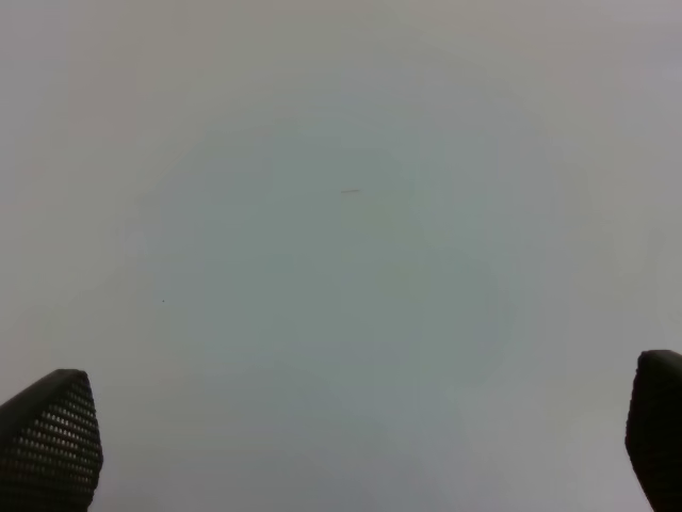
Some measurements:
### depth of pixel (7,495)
That's 93 millimetres.

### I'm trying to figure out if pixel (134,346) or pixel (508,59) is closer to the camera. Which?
Should be pixel (134,346).

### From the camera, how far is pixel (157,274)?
It's about 419 millimetres away.

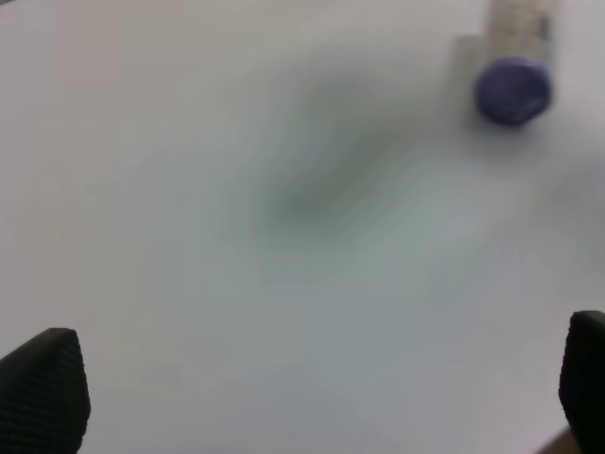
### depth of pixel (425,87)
That's 510 millimetres.

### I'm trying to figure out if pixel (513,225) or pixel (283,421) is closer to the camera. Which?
Should be pixel (283,421).

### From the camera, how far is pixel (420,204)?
It's about 442 millimetres away.

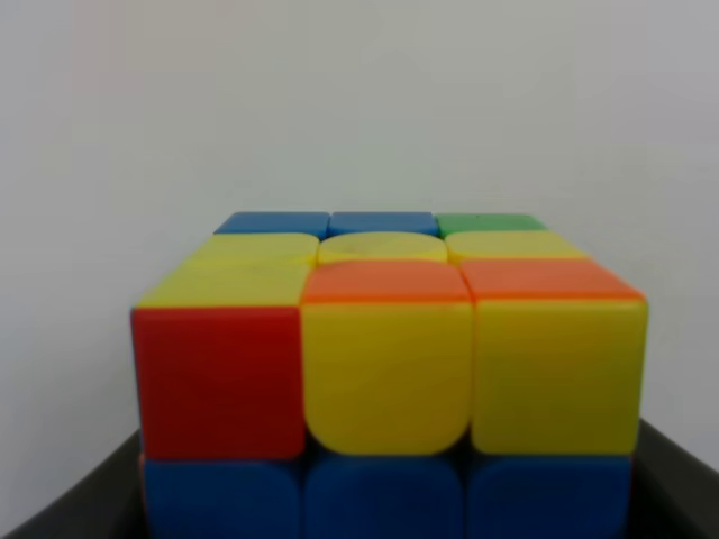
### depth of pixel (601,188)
That's 167 millimetres.

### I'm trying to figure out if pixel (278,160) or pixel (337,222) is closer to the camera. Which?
Should be pixel (337,222).

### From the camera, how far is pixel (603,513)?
It's about 76 millimetres away.

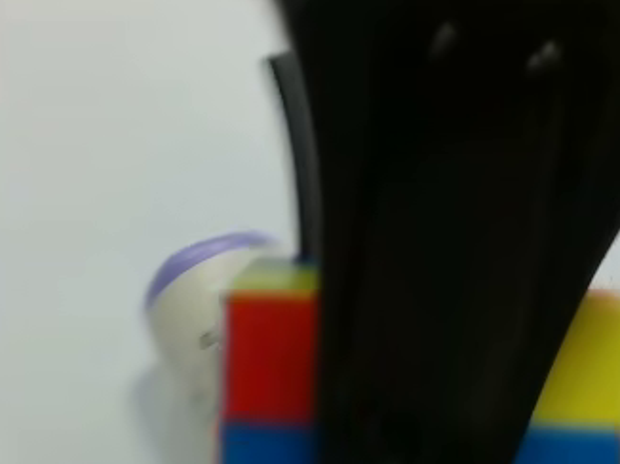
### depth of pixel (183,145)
That's 517 millimetres.

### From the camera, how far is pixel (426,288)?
It's about 150 millimetres away.

